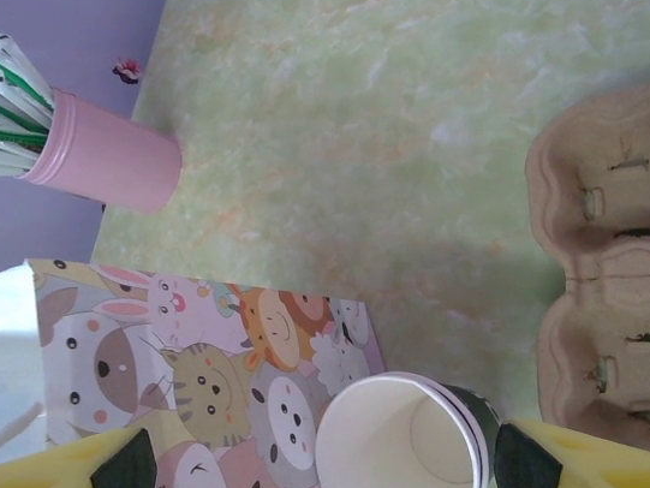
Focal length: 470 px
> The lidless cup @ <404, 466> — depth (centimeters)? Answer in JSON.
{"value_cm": 30.8}
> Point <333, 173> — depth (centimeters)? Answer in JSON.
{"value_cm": 44.7}
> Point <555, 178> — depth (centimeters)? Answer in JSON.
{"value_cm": 28.9}
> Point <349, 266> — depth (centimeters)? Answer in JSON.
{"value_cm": 41.7}
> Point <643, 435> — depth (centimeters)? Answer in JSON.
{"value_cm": 25.4}
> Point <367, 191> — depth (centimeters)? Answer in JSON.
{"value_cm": 42.2}
